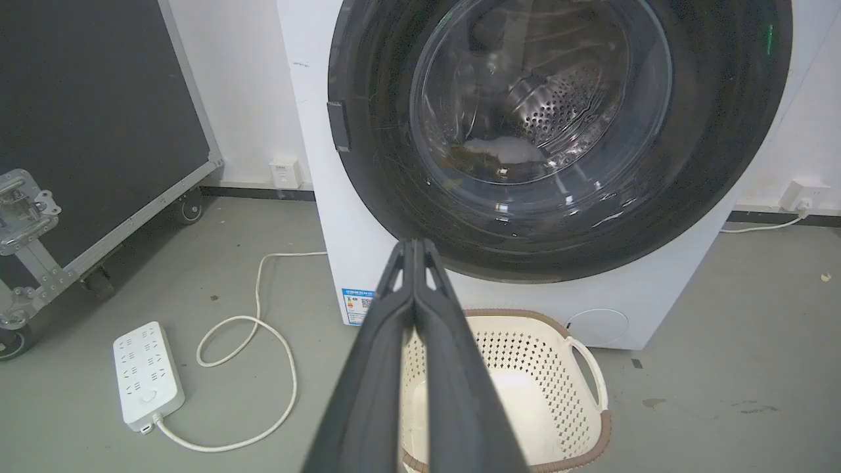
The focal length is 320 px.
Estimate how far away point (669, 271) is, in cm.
51.0
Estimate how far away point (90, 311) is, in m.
0.793
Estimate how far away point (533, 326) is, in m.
0.565
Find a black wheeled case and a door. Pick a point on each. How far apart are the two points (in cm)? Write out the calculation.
Black wheeled case: at (79, 131), depth ~ 68.1 cm
Door: at (375, 177), depth ~ 44.8 cm
Offset in the image plane ~ 70.8 cm
Depth offset = 68.1 - 44.8 = 23.3 cm
Distance = sqrt(offset in the image plane**2 + depth offset**2) = sqrt(70.8**2 + 23.3**2) = 74.5 cm
